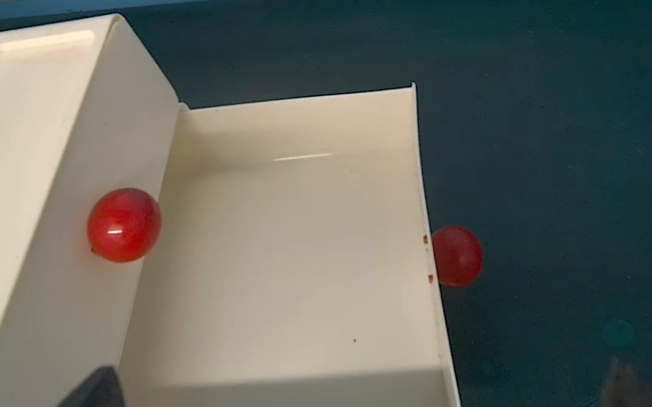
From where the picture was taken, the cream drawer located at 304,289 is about 329 millimetres away.
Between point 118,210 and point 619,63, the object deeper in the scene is point 619,63.
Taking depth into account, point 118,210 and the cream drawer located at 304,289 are 121 millimetres apart.
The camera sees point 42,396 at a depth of 229 millimetres.
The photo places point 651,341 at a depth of 349 millimetres.
